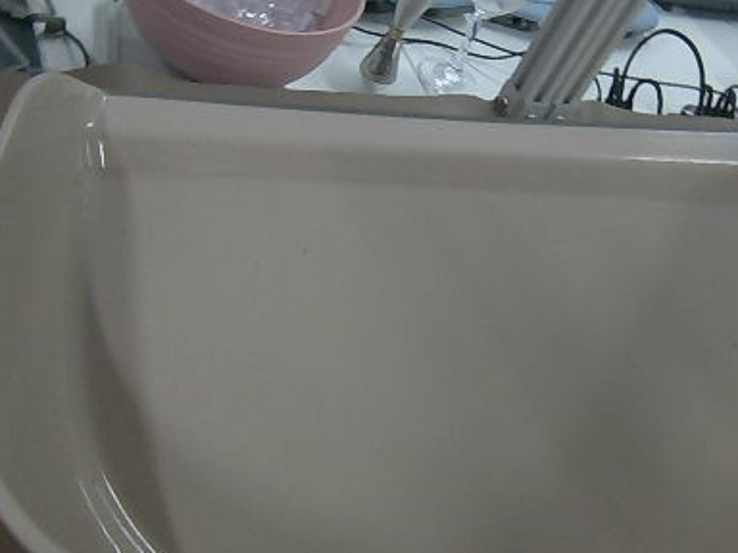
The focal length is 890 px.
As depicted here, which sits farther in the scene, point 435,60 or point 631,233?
point 435,60

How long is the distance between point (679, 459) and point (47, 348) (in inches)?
6.45

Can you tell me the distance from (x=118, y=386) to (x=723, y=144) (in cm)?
18.8

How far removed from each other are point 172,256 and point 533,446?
4.28 inches

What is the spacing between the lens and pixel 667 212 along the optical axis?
0.263 meters

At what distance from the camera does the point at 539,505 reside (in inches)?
8.90

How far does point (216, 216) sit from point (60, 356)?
0.189 ft

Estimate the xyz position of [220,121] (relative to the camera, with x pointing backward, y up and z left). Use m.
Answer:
(-0.256, 0.043, 0.041)

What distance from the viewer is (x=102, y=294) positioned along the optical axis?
23.3 cm

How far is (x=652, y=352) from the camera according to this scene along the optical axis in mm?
252

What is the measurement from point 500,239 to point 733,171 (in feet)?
0.252

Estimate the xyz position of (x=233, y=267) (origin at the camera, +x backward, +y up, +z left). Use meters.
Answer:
(-0.246, 0.002, 0.036)

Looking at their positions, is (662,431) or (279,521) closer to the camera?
(279,521)

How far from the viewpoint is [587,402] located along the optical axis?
24.3 cm

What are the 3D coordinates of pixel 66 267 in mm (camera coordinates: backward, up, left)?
(-229, 2, 75)

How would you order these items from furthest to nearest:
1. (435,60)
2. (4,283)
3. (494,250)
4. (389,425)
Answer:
(435,60), (494,250), (389,425), (4,283)

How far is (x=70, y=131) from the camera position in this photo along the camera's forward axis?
0.798ft

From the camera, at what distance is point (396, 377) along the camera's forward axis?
239 mm

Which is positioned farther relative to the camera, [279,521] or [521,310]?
[521,310]

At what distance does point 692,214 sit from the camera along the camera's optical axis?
0.866 ft

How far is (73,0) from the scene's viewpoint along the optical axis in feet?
2.534

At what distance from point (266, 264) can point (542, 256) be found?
0.259 feet

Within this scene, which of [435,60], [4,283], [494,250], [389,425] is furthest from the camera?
[435,60]
